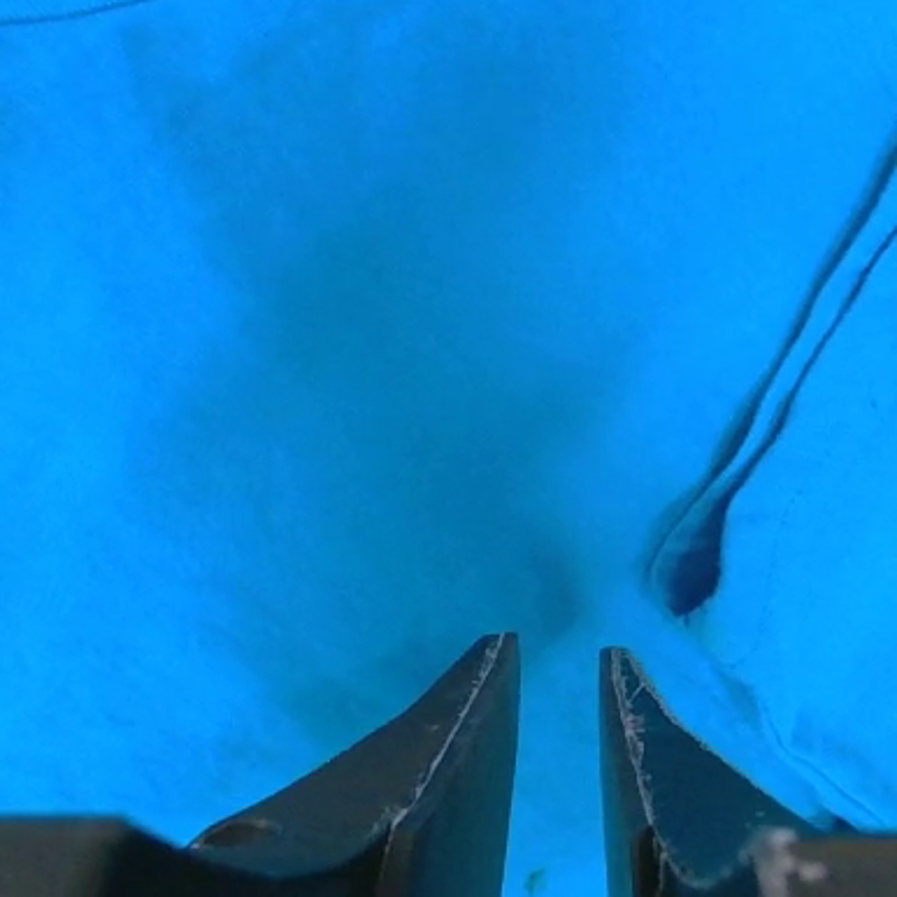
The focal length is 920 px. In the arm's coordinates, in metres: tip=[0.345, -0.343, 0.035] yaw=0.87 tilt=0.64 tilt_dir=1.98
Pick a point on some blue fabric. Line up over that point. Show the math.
Blue fabric: pixel (851, 354)
Going straight down, the gripper lands at: (529, 623)
Gap right in the image ≈ 0.061 m
Gap up in the image ≈ 0.046 m
Image right, in the arm's axes = (cos(yaw), sin(yaw)) = (cos(0.87), sin(0.87)) = (0.645, 0.764)
Image up, in the arm's axes = (-sin(yaw), cos(yaw)) = (-0.764, 0.645)
Move = gap right × image right + gap up × image up = 0.061 × (0.645, 0.764) + 0.046 × (-0.764, 0.645) = (0.004, 0.076) m
New position = tip + move = (0.345, -0.343) + (0.004, 0.076) = (0.349, -0.267) m
Length of the move = √(0.004² + 0.076²) = 0.076 m
Lined up before moving (within 0.02 m)? 0.076 ≥ 0.02, so no
